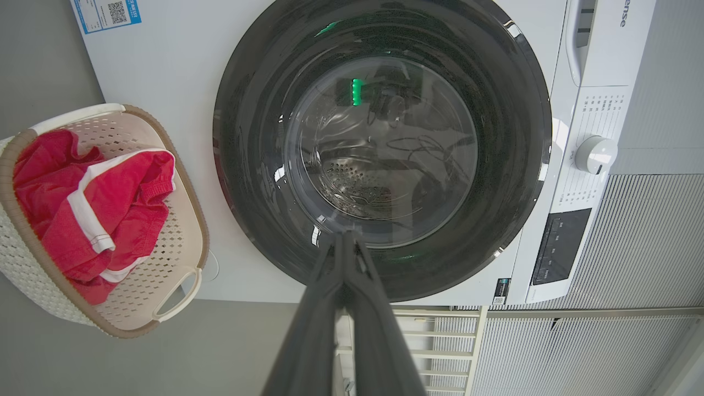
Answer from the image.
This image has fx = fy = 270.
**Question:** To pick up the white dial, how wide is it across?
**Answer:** 5.7 cm

